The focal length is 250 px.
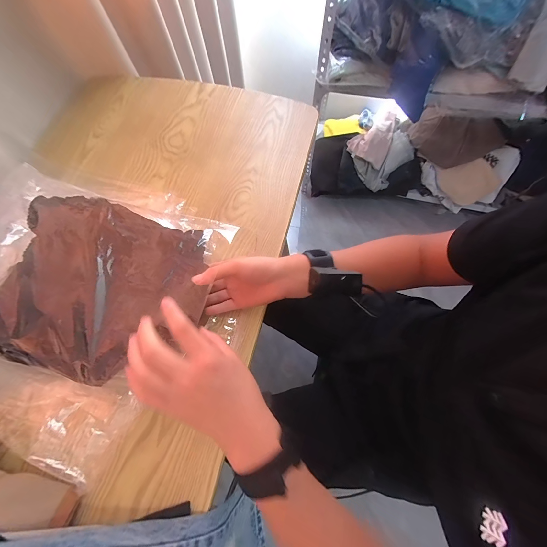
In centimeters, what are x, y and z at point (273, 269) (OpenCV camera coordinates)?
(0.0, -0.5, 34.0)

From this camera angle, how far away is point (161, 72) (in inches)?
28.18

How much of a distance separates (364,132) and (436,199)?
1.552ft

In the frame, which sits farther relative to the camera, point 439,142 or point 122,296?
point 439,142

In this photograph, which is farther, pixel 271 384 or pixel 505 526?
pixel 271 384

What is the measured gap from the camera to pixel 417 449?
0.321m

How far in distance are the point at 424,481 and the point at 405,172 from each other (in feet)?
3.868

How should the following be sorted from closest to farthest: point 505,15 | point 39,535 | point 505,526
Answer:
point 505,526 → point 39,535 → point 505,15

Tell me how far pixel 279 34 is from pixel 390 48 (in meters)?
0.687

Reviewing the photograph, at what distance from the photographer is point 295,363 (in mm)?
1080

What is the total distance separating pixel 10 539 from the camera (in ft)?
0.873

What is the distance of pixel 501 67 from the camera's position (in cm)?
71.1

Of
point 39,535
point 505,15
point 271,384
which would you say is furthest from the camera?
point 271,384

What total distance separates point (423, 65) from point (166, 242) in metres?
0.848

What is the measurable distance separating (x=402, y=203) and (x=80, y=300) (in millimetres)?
1365

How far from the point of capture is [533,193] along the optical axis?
3.417ft

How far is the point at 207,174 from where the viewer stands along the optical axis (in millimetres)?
506

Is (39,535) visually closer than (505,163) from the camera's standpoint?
Yes

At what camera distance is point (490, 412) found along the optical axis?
216mm

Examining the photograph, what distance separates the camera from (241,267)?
0.334 meters

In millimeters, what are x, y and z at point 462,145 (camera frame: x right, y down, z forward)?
(812, -548, 1061)

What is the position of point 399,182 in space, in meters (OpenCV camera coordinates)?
(0.591, -0.428, 1.162)

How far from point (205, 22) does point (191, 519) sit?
1297 millimetres
